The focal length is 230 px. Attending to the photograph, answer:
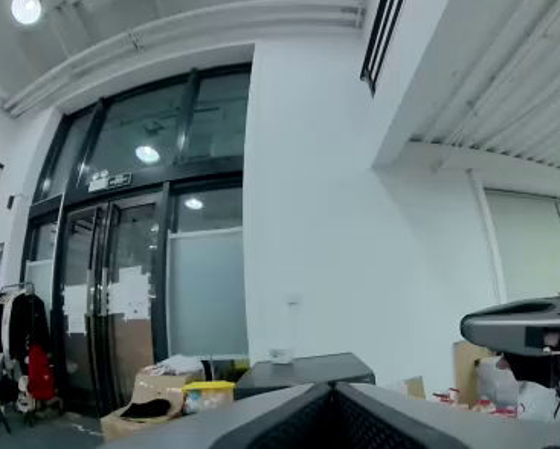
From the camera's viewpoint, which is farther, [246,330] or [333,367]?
[246,330]

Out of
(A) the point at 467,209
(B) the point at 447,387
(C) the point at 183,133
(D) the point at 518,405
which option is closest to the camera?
(D) the point at 518,405

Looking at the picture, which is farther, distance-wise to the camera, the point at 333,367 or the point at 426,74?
the point at 426,74

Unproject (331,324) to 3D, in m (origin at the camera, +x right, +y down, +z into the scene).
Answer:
(0.397, 0.790, 1.664)

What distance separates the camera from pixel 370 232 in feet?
6.20

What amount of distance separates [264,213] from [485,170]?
241.7 centimetres

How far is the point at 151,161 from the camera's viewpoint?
295.2 centimetres

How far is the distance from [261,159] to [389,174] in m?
1.24

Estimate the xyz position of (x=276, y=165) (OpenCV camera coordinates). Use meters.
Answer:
(-0.036, -0.558, 2.215)

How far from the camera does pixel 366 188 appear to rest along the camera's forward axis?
2042 millimetres

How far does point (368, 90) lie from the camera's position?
2.51m

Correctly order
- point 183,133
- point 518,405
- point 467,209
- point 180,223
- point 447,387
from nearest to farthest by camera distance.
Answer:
point 518,405, point 447,387, point 467,209, point 180,223, point 183,133

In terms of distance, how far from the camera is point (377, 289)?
1.71 meters

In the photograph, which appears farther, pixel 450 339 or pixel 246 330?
pixel 246 330

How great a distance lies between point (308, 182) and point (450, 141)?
1550 mm

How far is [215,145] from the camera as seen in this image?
2.94m

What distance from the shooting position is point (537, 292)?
5.128ft

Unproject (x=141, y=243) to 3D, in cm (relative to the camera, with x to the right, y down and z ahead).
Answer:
(-157.0, 16.7, 249.5)

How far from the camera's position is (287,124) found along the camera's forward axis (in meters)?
2.39

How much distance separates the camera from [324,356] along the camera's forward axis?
48.06 inches

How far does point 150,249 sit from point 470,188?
11.560 feet

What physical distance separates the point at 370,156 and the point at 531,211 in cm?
236.3

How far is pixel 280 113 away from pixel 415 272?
6.930 feet
